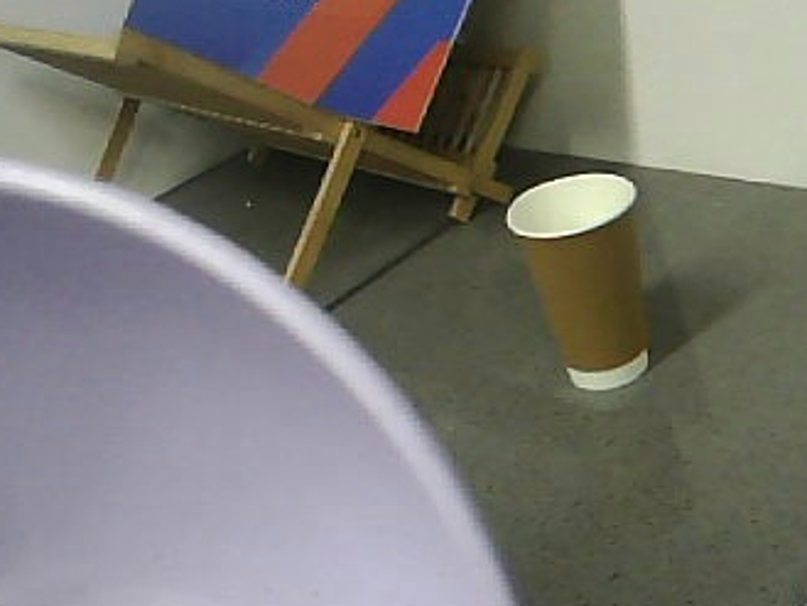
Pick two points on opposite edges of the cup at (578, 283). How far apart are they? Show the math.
Physical size ~ 14.1 cm
Opposite edges: (569, 177), (588, 387)
Size in pixels = sqrt((588 - 569)**2 + (387 - 177)**2) = 211 px
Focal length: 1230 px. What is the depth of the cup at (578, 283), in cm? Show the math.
Distance = focal length * physical size / size in pixels = 1230 * 14.1 / 211 = 82.2 cm
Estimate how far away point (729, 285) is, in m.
0.926
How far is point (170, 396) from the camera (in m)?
0.145
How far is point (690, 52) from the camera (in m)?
1.031
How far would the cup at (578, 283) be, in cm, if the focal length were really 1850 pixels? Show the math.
Distance = focal length * physical size / size in pixels = 1850 * 14.1 / 211 = 123.6 cm
